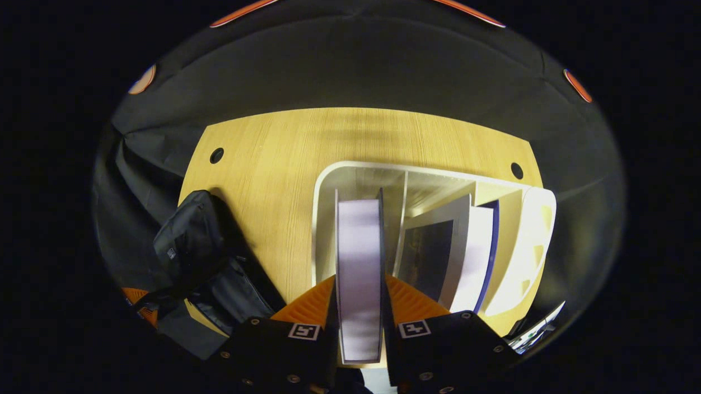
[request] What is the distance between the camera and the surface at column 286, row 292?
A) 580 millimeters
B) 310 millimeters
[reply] B
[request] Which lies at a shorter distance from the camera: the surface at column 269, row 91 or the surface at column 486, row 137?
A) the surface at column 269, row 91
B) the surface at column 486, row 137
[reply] A
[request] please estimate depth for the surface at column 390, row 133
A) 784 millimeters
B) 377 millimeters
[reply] B
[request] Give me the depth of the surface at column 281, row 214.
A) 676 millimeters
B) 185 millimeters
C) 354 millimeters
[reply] C
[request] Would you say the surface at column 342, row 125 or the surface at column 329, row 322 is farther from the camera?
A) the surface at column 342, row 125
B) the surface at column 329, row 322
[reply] A
